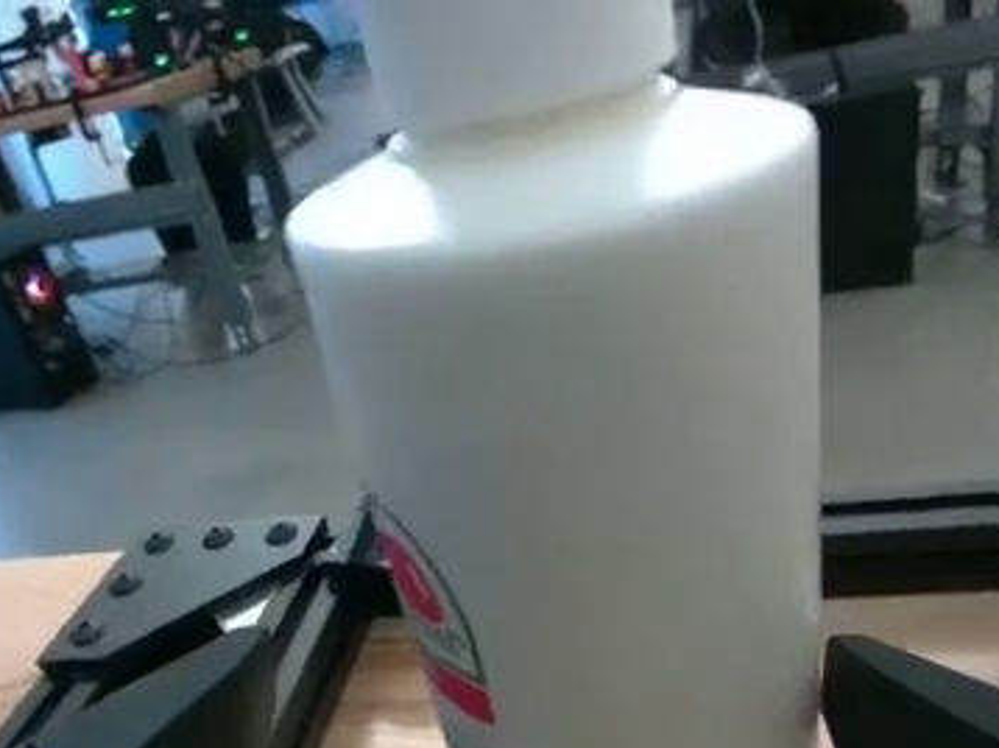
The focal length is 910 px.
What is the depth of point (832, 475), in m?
1.722
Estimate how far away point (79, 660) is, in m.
0.226
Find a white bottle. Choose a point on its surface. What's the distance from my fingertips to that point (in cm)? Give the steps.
Where the fingertips would meet: pixel (552, 669), depth ≈ 11.0 cm
White bottle: pixel (556, 260), depth ≈ 7.0 cm
Forward = object depth - fingertip depth = 7.0 - 11.0 = -4.0 cm
Right of the fingertips ≈ -0.3 cm
Down from the fingertips ≈ -3.8 cm
Straight-line distance = √(forward² + right² + down²) = √((-4.0)² + (-0.3)² + (-3.8)²) = 5.5 cm
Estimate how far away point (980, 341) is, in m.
2.025
